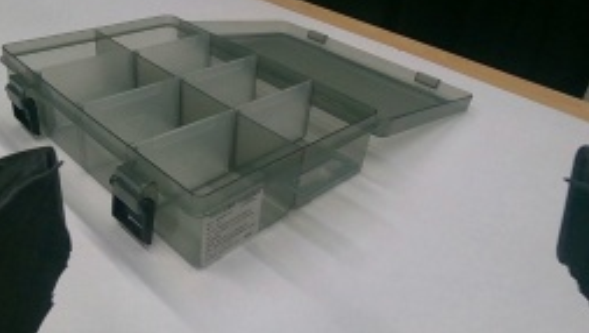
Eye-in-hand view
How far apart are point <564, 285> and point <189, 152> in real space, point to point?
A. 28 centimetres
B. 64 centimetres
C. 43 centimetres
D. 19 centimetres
D.

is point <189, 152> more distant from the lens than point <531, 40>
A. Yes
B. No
B.

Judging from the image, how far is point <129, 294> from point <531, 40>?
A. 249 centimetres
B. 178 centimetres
B.

